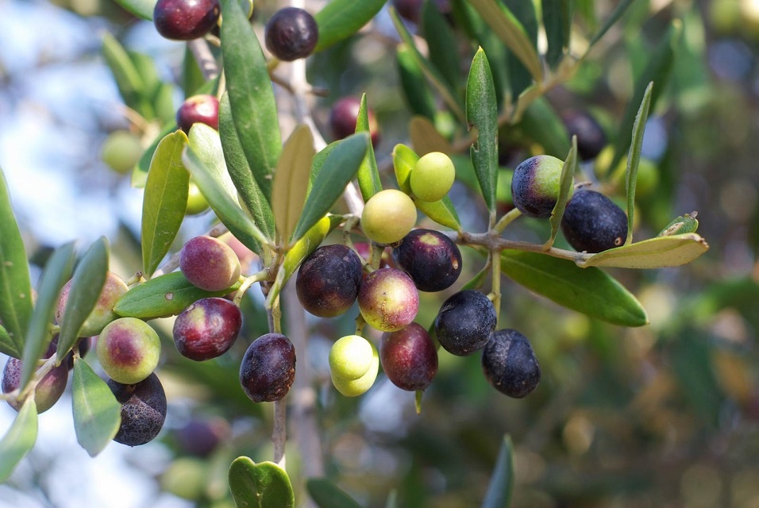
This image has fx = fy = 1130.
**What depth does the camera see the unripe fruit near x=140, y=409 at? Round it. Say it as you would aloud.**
Twenty-six centimetres.

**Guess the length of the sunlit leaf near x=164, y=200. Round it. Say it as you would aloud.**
Four centimetres.

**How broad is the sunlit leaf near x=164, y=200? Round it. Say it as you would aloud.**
One centimetre.

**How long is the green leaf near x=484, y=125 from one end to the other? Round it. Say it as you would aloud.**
Four centimetres.

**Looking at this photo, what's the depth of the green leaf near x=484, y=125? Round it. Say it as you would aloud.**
Twenty-nine centimetres.

